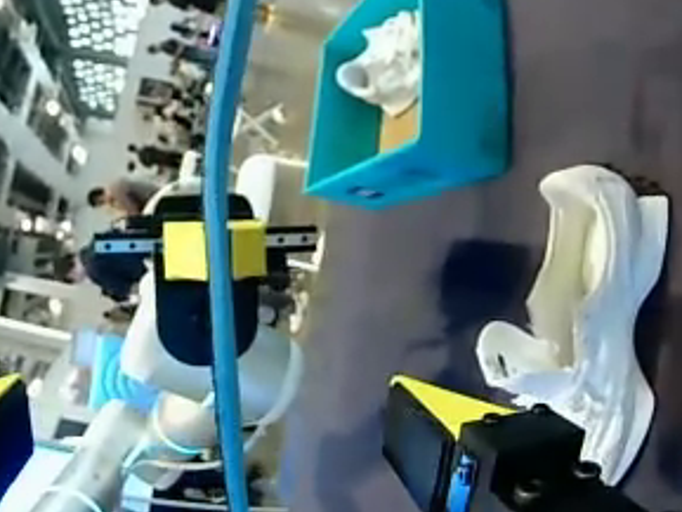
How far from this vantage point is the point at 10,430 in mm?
87

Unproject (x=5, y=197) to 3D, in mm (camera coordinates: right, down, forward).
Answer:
(-5282, -872, 6567)

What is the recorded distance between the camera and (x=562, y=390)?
33.5 cm

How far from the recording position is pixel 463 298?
63.9 cm

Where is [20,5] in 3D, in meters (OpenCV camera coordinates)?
(-4.898, -3.980, 5.902)

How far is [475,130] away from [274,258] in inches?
14.28

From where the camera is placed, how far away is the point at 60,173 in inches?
268.23

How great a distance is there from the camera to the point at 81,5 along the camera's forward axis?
6.237 m

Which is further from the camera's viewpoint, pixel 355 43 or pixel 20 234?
pixel 20 234

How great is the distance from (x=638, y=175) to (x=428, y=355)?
38.0 centimetres

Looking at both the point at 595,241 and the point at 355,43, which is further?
the point at 355,43

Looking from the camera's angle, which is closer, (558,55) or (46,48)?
(558,55)

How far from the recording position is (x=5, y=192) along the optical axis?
6550 mm

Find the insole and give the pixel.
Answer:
[225,145]

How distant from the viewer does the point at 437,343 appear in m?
0.672

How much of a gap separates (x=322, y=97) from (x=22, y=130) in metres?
7.609

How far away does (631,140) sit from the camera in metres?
0.418

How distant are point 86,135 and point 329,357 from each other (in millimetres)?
7381
